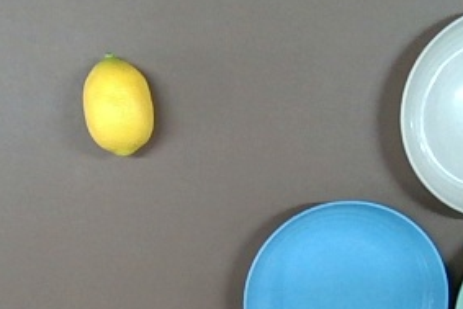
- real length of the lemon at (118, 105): 3.6 inches.
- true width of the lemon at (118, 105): 2.4 inches.
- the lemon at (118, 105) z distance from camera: 21.7 inches.
